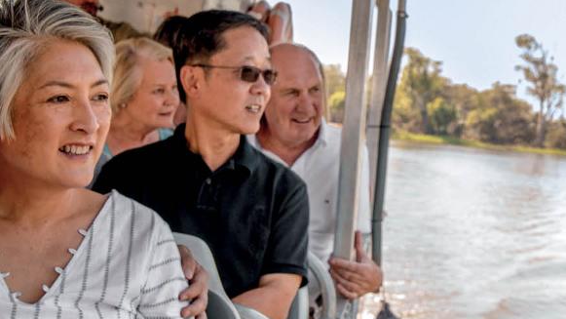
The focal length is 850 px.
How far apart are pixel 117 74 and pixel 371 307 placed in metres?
6.32

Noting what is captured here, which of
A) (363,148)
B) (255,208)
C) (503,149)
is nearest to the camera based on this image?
(255,208)

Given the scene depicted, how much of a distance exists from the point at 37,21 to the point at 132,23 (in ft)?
10.8

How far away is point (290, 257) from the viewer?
2.40 metres

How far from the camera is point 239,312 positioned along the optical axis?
194 centimetres

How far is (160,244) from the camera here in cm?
169

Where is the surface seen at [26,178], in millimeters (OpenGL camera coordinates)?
(-451, -32, -1578)

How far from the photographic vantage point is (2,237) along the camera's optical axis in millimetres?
1532

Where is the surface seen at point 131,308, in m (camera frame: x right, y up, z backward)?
(-0.27, -0.27, -1.59)

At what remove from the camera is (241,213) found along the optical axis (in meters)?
2.39

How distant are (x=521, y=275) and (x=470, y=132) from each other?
60.9 meters

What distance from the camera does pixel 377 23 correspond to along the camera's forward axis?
3.77 metres

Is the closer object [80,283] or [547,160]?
[80,283]

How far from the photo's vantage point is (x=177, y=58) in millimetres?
2620

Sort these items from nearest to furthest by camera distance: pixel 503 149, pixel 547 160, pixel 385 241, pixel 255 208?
1. pixel 255 208
2. pixel 385 241
3. pixel 547 160
4. pixel 503 149

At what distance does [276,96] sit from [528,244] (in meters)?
11.7

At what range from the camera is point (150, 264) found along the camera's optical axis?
1649 millimetres

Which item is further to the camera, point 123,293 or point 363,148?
point 363,148

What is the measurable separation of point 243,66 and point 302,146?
1019 millimetres

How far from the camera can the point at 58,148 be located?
1573mm

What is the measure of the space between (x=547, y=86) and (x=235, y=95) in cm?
7402

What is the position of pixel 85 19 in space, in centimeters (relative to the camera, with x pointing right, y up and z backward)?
(-36, 26, -161)
